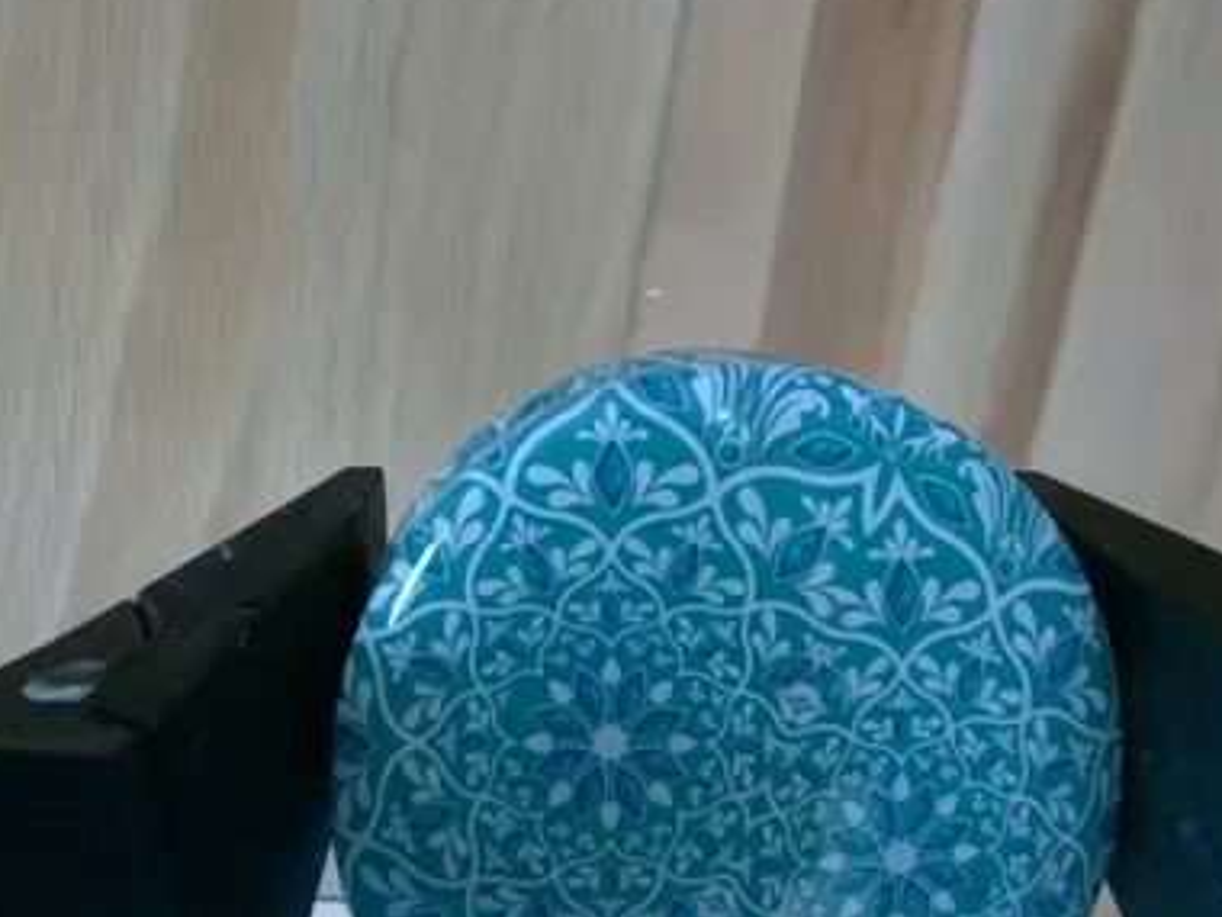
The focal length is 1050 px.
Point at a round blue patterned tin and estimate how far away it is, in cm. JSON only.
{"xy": [728, 706], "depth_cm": 7.7}
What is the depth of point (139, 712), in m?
0.06
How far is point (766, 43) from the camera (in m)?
0.28
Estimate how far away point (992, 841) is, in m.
0.08
